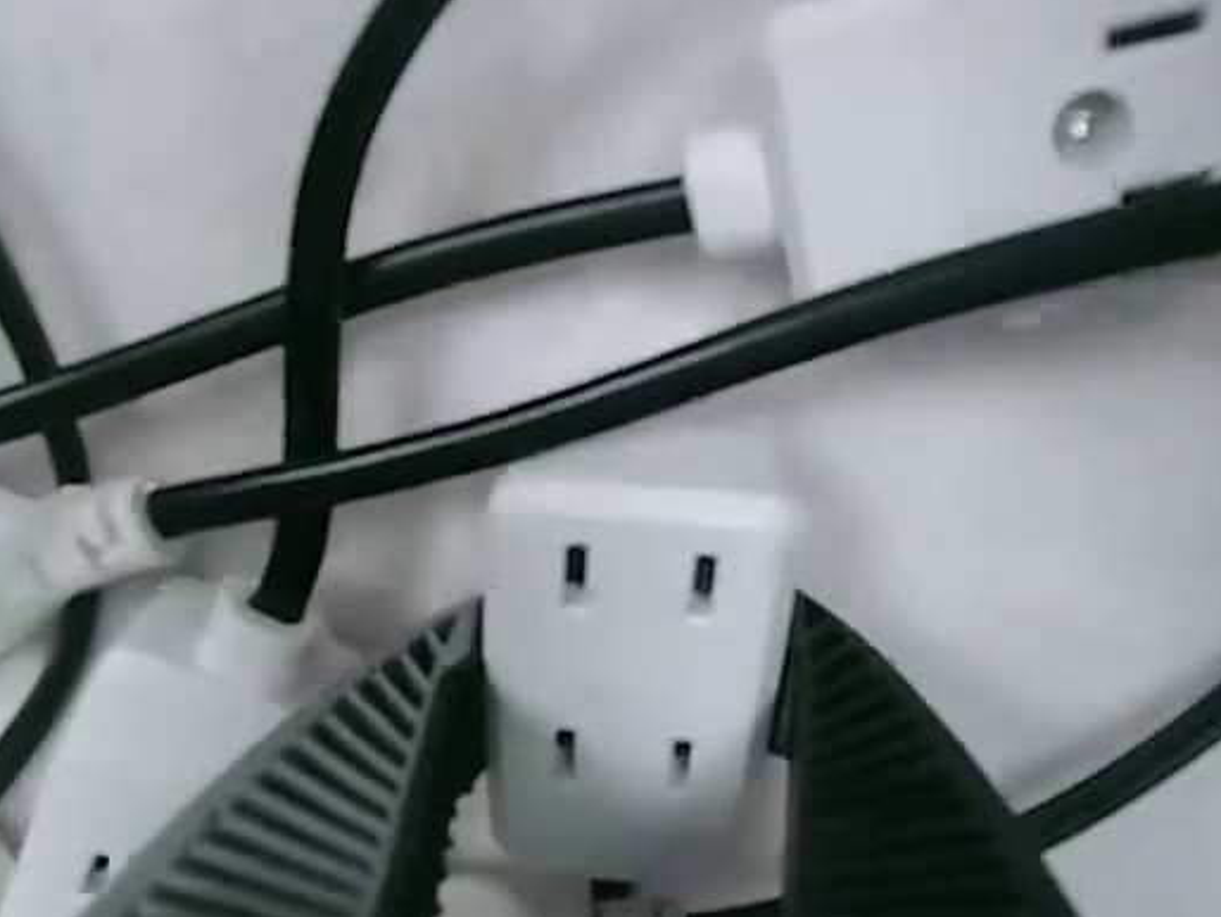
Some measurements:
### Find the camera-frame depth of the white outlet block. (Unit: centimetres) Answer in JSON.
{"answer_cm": 10.5}

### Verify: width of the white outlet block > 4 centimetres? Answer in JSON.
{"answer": false}

